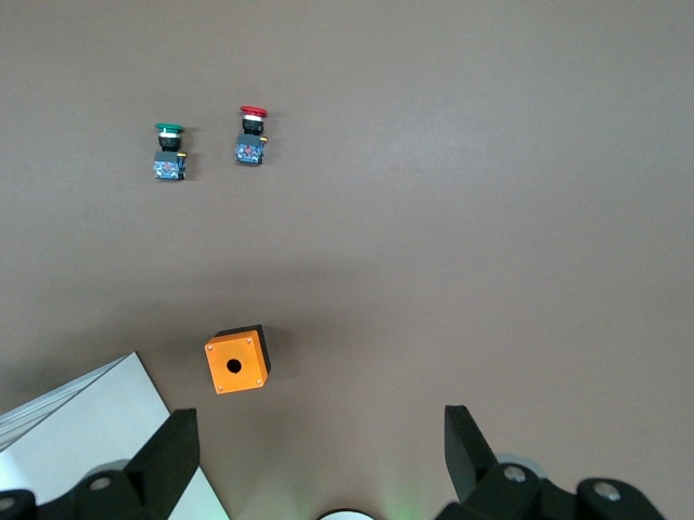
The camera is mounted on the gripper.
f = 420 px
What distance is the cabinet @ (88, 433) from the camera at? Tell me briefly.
The distance between the lens and the cabinet @ (88, 433) is 50.5 centimeters.

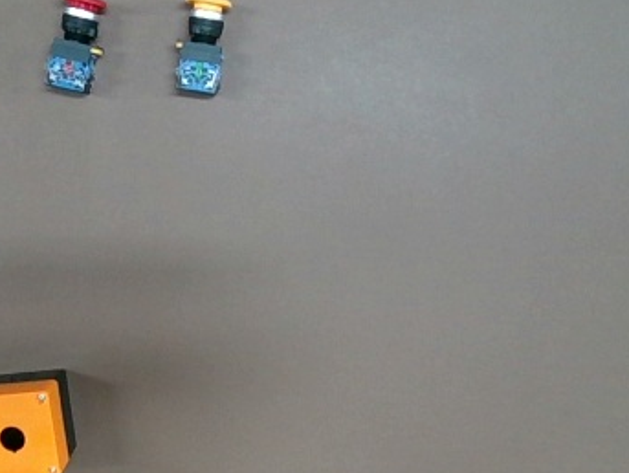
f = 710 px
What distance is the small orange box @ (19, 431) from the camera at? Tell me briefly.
The distance between the lens and the small orange box @ (19, 431) is 57.7 centimeters.

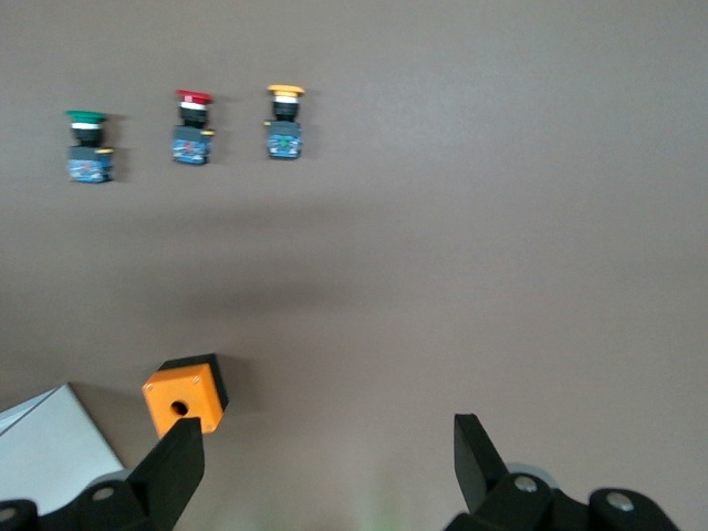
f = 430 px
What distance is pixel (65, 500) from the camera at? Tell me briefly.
The distance between the lens and pixel (65, 500) is 50.4 centimeters.

